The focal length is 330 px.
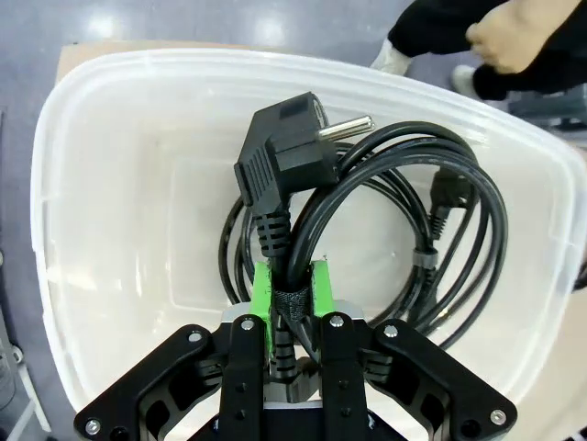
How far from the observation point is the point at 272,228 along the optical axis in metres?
0.14

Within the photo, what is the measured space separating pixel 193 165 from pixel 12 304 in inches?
59.75

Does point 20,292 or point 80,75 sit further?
point 20,292

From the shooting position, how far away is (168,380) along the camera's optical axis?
90 mm

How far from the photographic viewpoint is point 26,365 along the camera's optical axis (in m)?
1.14

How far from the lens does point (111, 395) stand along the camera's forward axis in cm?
7.7

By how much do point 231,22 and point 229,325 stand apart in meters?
1.14

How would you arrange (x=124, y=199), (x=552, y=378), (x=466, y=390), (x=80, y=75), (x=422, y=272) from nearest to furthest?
(x=466, y=390)
(x=80, y=75)
(x=124, y=199)
(x=422, y=272)
(x=552, y=378)

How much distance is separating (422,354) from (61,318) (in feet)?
0.54

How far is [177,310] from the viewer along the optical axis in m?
0.25

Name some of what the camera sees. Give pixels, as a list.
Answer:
- power cord [440, 211]

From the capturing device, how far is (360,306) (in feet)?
0.88

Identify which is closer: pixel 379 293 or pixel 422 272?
pixel 422 272

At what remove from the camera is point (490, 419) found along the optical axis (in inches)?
2.62

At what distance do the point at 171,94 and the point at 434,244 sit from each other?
230 millimetres

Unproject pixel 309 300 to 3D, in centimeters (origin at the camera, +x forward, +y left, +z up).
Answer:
(14.7, -0.7, -3.4)

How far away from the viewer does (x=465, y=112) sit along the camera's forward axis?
14.9 cm

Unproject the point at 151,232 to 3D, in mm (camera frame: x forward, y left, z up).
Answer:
(229, 104, -5)
